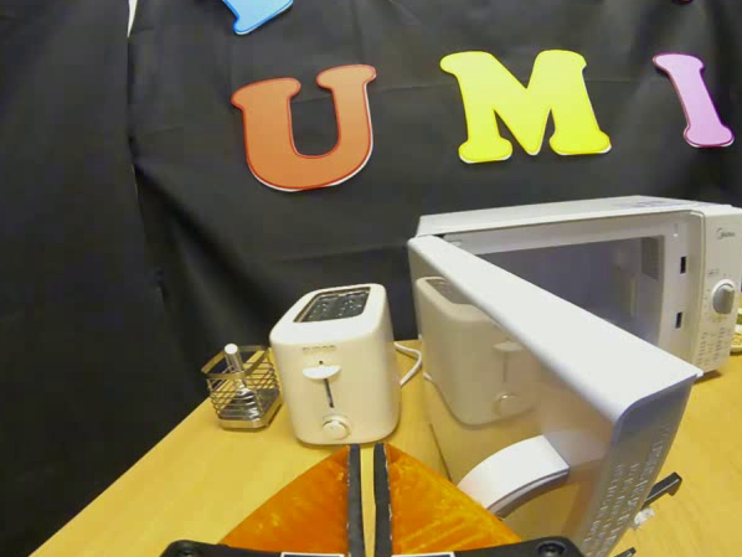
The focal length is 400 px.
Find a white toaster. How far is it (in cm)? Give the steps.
Location: (333, 362)
Edges: (281, 376), (393, 357)
Apparent size = √((393 − 281)² + (376 − 357)²) = 114 px
True size ≈ 12.0 cm
Depth = focal length × true size / apparent size = 400 × 12.0 / 114 = 42.1 cm
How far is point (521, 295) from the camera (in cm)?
17.3
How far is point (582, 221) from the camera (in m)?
0.345
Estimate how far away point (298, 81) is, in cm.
71.9
